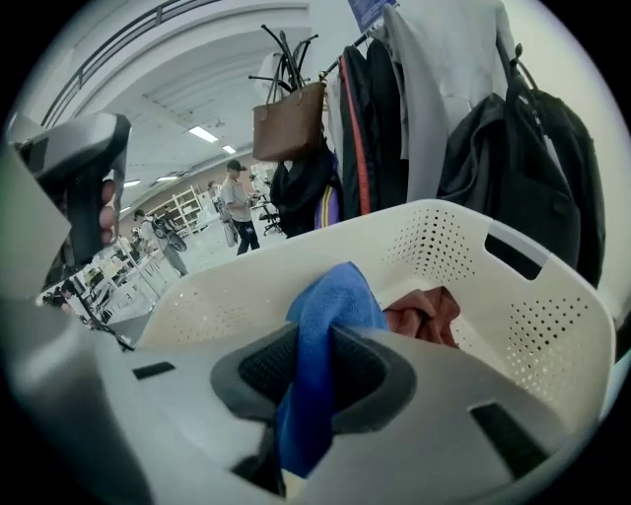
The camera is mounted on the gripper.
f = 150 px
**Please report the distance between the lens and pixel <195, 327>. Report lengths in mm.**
132 mm

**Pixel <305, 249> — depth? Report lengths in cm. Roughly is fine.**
16 cm

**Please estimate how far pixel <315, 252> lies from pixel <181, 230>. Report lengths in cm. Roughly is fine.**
538 cm

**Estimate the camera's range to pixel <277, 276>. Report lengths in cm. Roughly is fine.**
16 cm

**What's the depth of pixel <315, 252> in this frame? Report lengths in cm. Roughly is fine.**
16 cm

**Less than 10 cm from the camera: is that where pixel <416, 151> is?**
no

